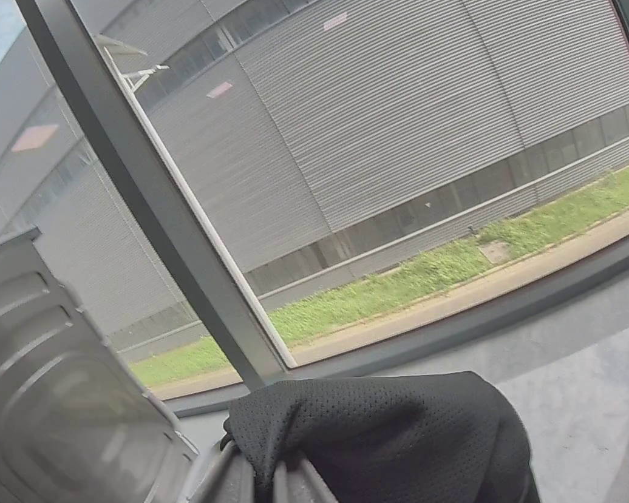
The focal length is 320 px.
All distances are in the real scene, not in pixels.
I'm wondering how far the spot at 17,471 is from the spot at 73,345.
=> 10.4 inches
How far from the camera would you say the spot at 95,140 is?
=> 25.4 inches
The spot at 73,345 is how far from the camera?
=> 19.3 inches
depth of the spot at 210,405
=> 40.5 inches
Which of the spot at 17,471 and the spot at 283,38 is at the front, depth-wise?
=> The spot at 17,471
How far away from the viewer does the spot at 514,79 sit?
=> 26.0 inches
How far would I have to move to get from the spot at 141,449 to the spot at 283,38 in a straight line?
=> 38.9 inches
